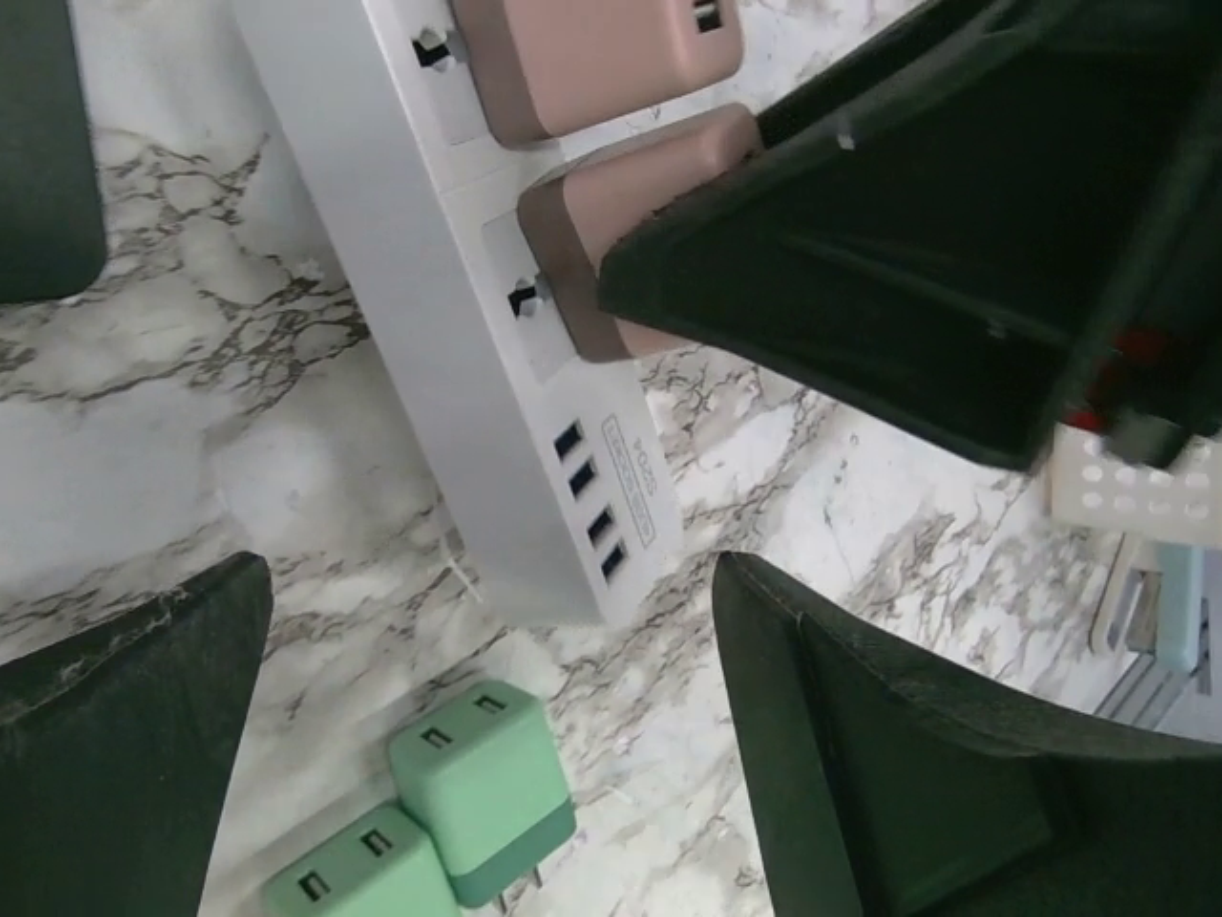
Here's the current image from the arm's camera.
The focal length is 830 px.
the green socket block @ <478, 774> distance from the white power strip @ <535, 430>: 99 mm
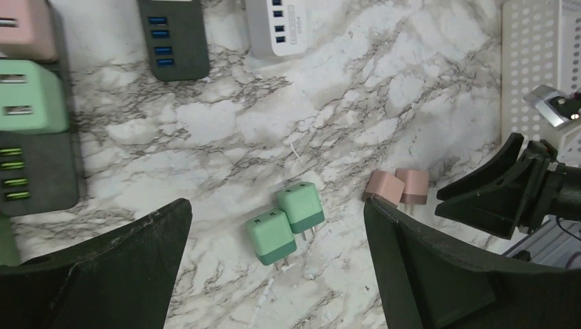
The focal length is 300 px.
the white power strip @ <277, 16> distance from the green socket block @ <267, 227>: 202 mm
